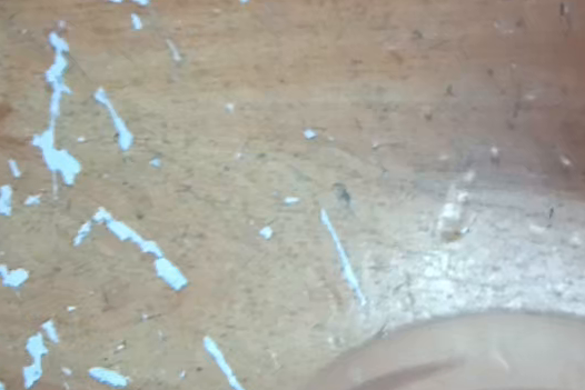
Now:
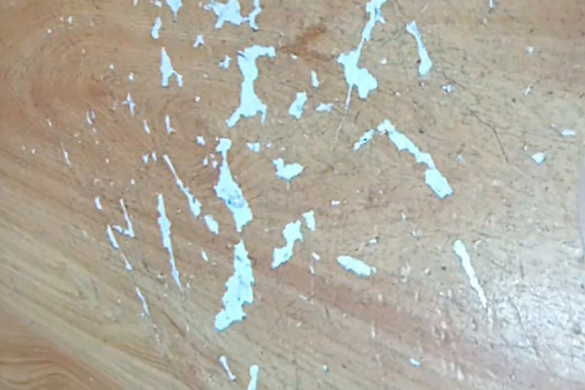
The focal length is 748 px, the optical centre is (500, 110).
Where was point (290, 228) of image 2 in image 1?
[33, 342]
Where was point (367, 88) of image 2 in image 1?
[71, 172]
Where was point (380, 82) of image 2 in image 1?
[84, 164]
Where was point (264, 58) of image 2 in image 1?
out of view
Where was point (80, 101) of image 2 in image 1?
out of view
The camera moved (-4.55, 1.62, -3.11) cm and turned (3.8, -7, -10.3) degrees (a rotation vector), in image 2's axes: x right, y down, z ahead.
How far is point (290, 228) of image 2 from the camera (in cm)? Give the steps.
Match in image 1: (33, 342)
Lens distortion: small, but non-square pixels can throw off triangulation
Depth ≈ 25.7 cm
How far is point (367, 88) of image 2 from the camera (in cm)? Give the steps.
Match in image 1: (71, 172)
Lens distortion: small
Without the rotation = (71, 172) rotated by (-3.8, 7, 10.3) degrees = (175, 151)
Shift in x = 175 - 367 = -192 px
Pixels from centre = 175 - 500 = -325 px
Depth = (focal length * move right - pixels from centre * move ahead) / shift = (748 * (-4.55) - (-325) * (-3.11)) / (-192) = (-3403.4 - 1010.75) / (-192) = -4414.15 / (-192) = 23.0 cm
